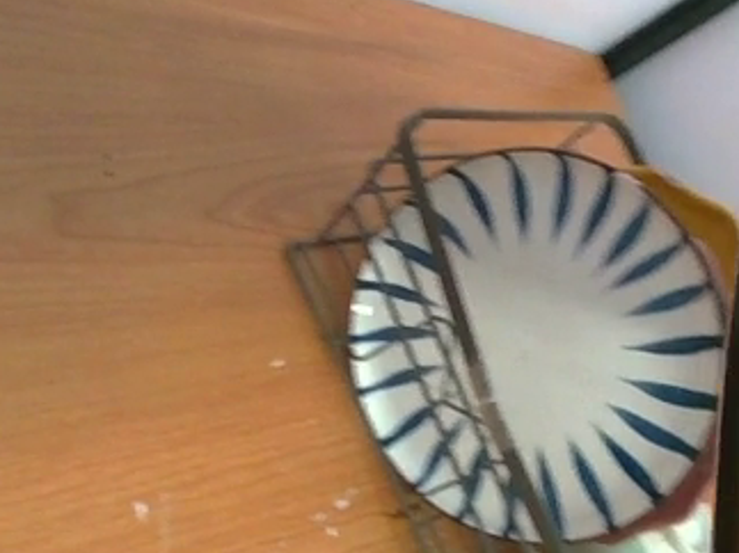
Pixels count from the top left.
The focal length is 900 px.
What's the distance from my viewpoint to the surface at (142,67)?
19.6 inches
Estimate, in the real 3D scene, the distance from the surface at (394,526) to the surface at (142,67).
11.3 inches
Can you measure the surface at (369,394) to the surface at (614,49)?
25.3 inches
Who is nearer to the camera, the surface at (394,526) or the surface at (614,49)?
the surface at (394,526)
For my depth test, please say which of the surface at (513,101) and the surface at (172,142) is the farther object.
the surface at (513,101)
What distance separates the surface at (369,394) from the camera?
20.0 inches
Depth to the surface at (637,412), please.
17.2 inches
